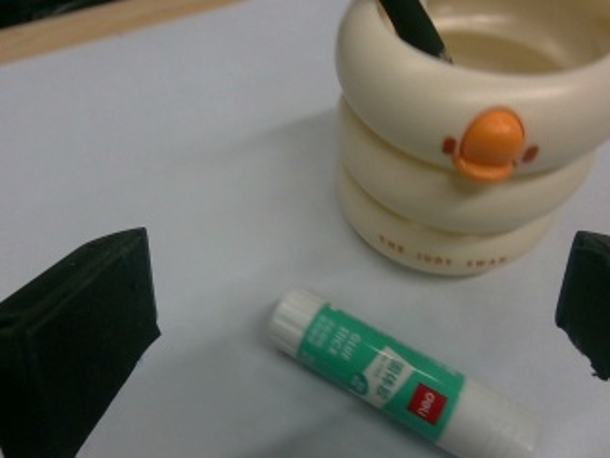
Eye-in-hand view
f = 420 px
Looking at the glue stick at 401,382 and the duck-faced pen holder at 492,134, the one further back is the glue stick.
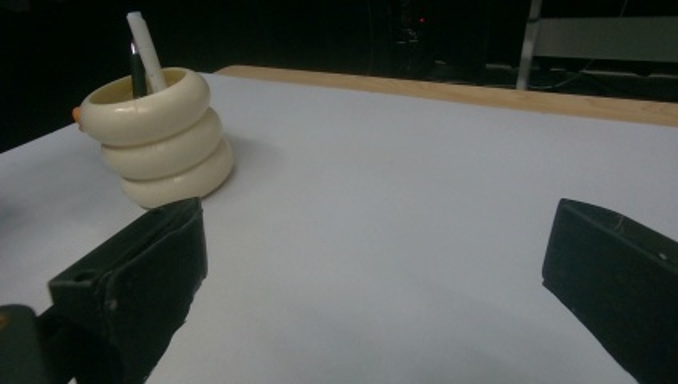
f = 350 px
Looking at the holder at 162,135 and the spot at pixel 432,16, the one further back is the spot at pixel 432,16.
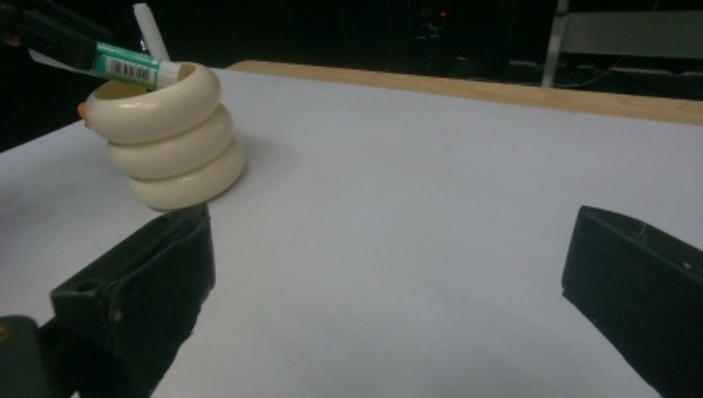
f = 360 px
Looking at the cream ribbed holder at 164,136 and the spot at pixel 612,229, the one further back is the cream ribbed holder at 164,136.
